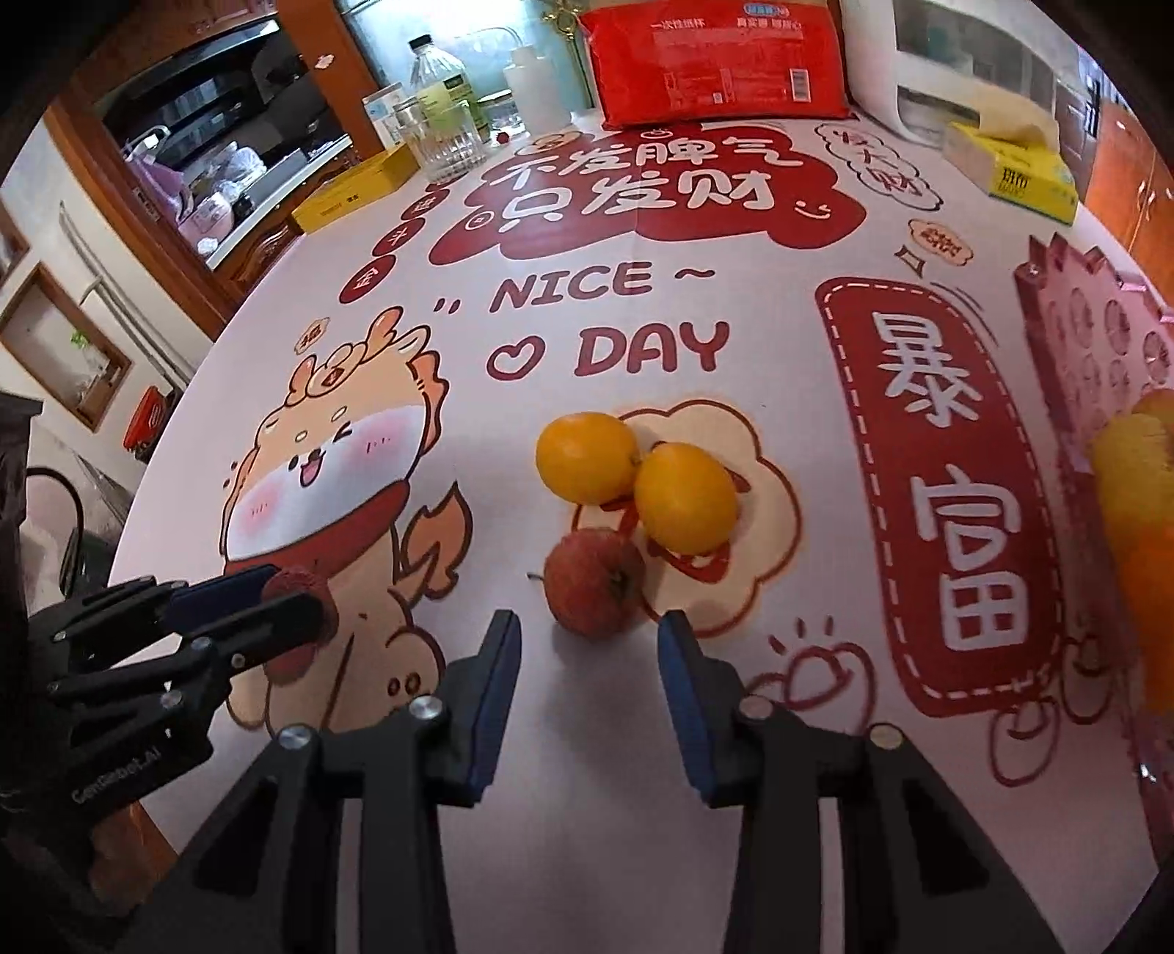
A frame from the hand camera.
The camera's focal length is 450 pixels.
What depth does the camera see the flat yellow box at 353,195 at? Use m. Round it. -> 0.44 meters
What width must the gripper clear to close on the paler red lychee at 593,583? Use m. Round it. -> 0.03 meters
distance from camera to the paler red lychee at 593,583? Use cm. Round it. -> 12 centimeters
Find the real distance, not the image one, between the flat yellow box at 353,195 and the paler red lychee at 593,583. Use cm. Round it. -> 63 centimeters
